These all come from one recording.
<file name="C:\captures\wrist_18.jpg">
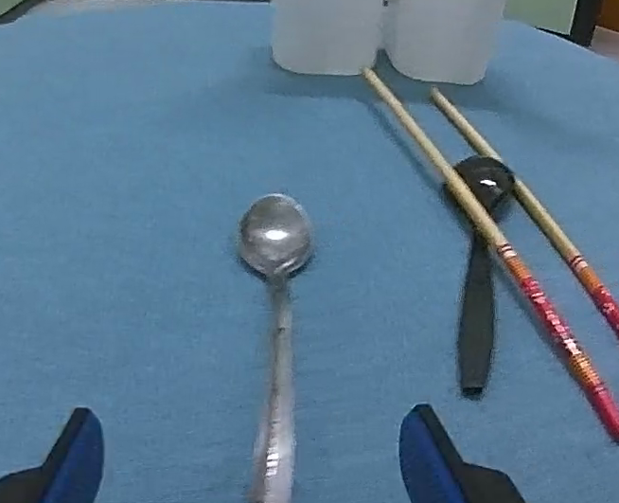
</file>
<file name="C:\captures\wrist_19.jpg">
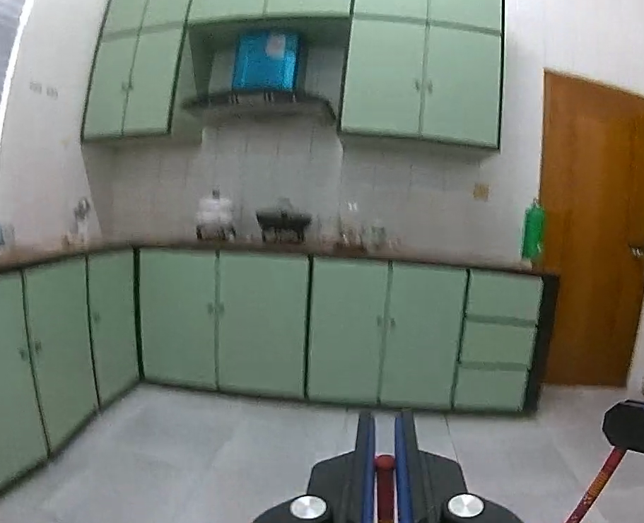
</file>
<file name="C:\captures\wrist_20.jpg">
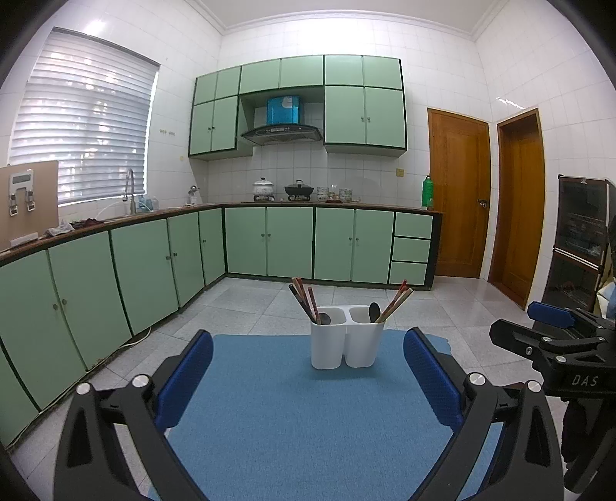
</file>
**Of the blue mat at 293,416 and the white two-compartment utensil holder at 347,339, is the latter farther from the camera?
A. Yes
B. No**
A

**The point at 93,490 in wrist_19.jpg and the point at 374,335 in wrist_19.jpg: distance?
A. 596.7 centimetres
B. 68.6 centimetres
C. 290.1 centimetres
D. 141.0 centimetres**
D

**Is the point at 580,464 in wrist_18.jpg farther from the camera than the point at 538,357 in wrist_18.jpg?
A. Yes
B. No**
B

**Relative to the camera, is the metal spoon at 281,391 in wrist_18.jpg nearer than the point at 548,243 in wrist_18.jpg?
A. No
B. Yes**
B

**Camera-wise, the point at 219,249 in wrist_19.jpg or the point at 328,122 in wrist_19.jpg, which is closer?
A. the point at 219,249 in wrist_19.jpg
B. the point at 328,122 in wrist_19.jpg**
A

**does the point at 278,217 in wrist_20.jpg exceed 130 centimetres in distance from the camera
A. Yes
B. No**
A

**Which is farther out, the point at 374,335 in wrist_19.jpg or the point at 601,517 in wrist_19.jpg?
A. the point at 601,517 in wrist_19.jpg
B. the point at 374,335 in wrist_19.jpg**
B

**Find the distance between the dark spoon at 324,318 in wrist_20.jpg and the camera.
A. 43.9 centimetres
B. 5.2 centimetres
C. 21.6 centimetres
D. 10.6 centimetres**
A

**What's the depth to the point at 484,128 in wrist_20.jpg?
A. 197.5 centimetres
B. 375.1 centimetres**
A

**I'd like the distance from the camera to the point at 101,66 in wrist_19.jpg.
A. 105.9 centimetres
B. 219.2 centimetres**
B

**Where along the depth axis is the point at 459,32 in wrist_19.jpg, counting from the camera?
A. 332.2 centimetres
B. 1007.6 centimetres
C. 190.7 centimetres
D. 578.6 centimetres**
C

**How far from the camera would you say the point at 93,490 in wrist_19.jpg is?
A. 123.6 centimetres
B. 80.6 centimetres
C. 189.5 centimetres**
A

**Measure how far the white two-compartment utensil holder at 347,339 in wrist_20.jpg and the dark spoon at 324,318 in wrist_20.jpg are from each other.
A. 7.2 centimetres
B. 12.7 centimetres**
A

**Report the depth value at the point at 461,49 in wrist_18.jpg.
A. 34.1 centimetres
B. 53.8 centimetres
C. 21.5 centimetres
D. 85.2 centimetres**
A

